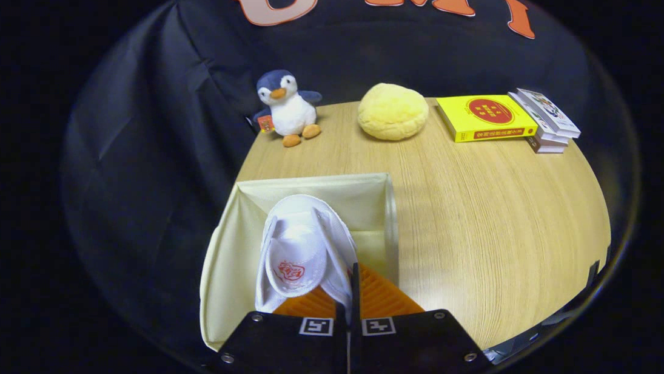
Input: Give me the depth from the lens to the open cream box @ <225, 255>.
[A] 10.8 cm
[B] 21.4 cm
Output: B
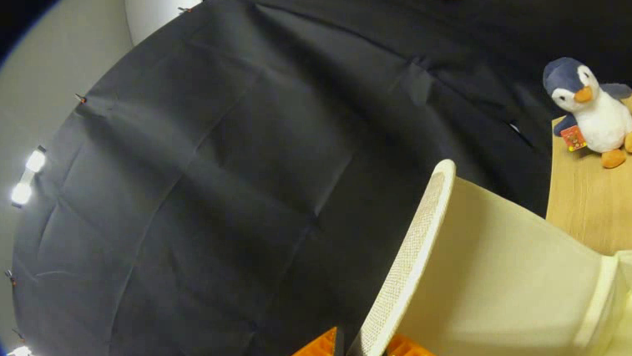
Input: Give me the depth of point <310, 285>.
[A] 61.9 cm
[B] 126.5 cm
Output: A
